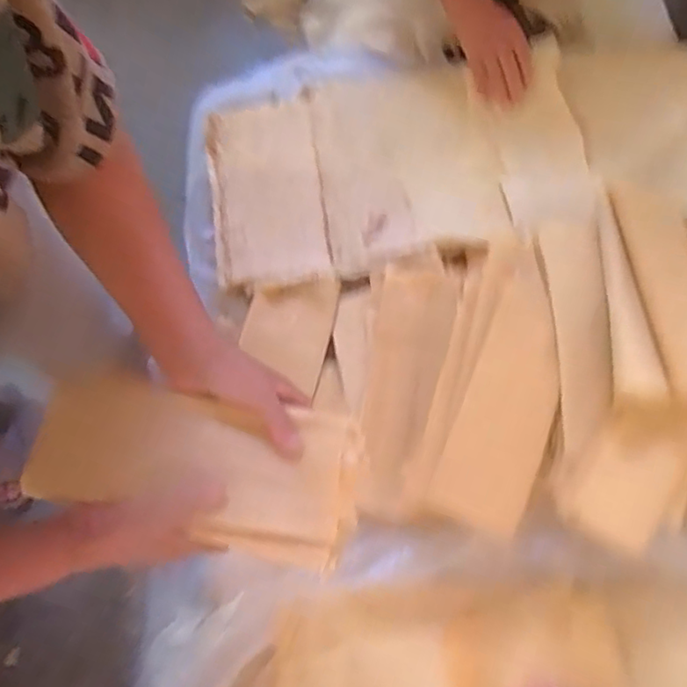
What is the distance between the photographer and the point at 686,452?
0.580 m

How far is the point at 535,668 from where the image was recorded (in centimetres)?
71.2

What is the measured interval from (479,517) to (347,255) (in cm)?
38.1

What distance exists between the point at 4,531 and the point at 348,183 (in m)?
0.597

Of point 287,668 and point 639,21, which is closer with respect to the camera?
point 287,668

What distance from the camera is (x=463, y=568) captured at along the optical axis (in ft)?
2.205

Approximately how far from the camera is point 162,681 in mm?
686

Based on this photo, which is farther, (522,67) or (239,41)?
(239,41)

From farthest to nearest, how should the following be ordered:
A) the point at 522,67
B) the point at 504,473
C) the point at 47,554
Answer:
the point at 522,67 > the point at 504,473 > the point at 47,554

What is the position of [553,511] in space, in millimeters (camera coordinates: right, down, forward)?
(230, 184, 634)

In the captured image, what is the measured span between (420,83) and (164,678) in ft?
2.878

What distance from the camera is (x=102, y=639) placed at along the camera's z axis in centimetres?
117.1

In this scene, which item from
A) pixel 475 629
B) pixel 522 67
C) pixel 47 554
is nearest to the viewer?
pixel 47 554

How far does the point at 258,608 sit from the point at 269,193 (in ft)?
1.828

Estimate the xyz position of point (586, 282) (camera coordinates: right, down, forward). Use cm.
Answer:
(27.2, -6.8, 64.8)

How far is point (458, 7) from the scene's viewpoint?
32.93 inches

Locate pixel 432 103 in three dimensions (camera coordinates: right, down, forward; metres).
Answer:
(0.132, -0.357, 0.861)

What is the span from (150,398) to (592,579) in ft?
1.833

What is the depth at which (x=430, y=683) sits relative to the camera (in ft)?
2.409

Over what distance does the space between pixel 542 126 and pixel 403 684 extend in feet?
2.520

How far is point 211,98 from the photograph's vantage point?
0.857 metres

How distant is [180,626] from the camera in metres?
0.721

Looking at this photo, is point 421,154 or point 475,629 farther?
point 421,154
